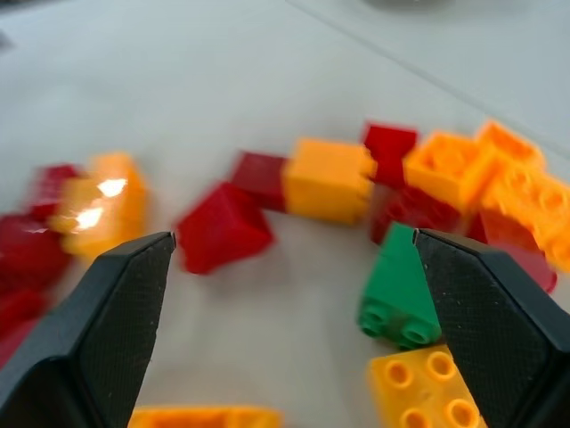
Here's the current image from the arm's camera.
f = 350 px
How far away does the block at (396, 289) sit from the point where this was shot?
12 centimetres.
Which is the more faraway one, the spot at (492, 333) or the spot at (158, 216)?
The spot at (158, 216).
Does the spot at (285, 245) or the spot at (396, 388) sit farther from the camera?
The spot at (285, 245).
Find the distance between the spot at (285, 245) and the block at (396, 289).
7 centimetres.
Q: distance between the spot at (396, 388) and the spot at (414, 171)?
9 centimetres.
